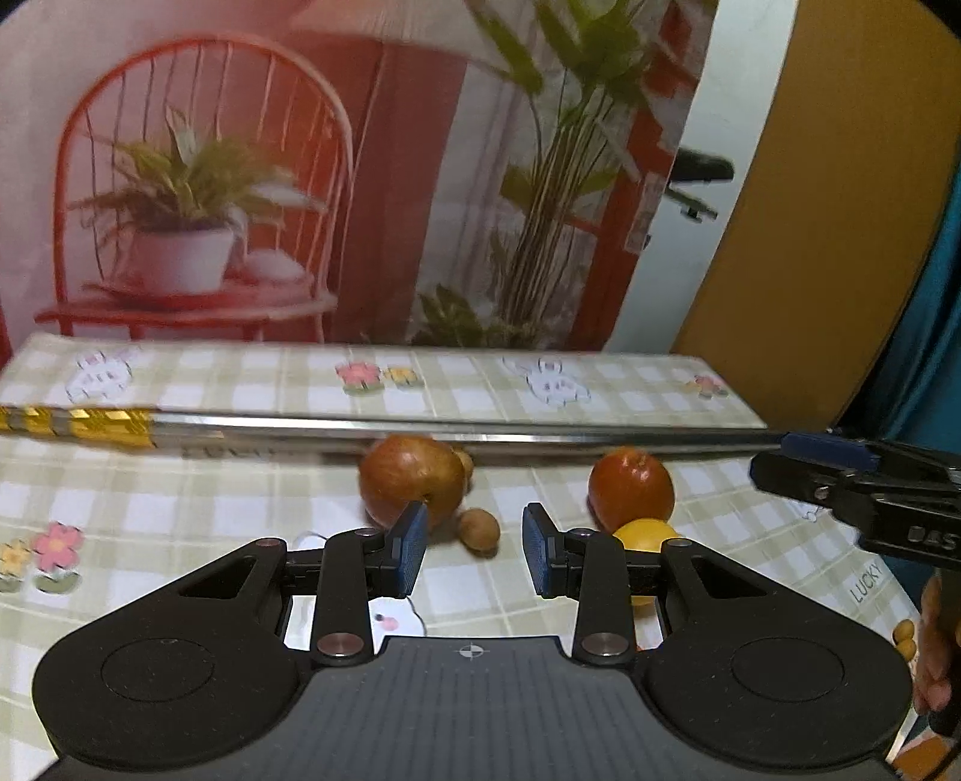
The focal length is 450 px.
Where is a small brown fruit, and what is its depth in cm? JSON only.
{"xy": [478, 530], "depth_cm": 28.9}
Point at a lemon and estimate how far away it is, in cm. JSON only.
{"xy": [645, 532], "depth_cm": 27.1}
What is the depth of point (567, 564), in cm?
9.8
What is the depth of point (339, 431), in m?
0.327
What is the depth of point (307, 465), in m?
0.321
